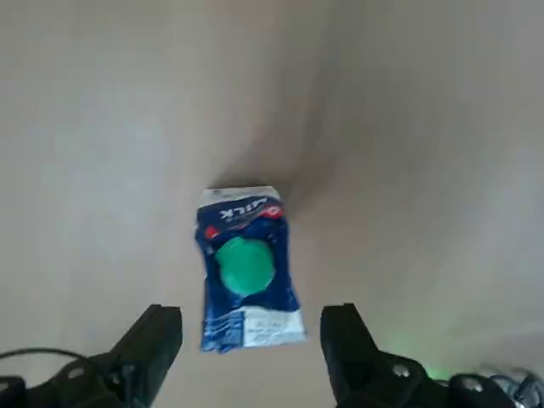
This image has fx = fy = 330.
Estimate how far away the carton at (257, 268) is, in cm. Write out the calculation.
Actual size ≈ 5.0 cm
Endpoints: (206, 271), (289, 267)
Apparent size = √((289 − 206)² + (271 − 267)²) = 83 px
Depth = focal length × actual size ÷ apparent size = 330 × 5.0 ÷ 83 = 19.9 cm
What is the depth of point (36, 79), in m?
0.322
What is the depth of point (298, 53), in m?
0.346
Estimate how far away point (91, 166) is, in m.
0.349
